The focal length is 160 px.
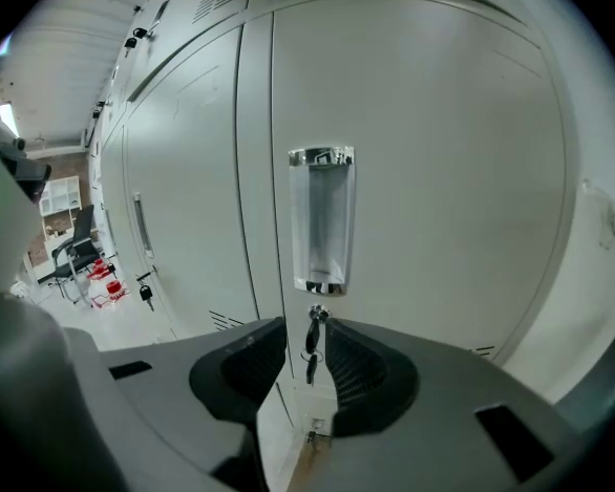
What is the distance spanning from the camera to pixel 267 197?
0.397ft

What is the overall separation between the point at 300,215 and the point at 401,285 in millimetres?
99

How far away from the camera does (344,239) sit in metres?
0.117

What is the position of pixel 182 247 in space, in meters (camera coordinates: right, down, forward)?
(-0.159, 0.003, 0.169)

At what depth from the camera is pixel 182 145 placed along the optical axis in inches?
4.86

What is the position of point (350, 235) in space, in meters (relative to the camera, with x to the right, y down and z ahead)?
(0.032, -0.008, 0.115)

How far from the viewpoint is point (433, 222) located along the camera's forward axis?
9.7 centimetres

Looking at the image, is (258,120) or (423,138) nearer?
(423,138)

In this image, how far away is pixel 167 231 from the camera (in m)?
0.170

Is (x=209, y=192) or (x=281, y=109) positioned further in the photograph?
(x=209, y=192)

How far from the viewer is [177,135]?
0.121 m

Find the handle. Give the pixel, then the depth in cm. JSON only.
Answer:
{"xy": [322, 219], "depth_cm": 11.5}

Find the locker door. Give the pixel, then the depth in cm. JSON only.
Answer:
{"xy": [437, 179], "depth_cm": 8.8}

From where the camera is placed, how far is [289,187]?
0.114m

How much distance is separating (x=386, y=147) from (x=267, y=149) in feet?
0.286

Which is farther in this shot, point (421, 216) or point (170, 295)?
point (170, 295)

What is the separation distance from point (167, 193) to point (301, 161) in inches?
6.90

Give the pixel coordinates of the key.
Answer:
(312, 344)

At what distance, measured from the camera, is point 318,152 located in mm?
100
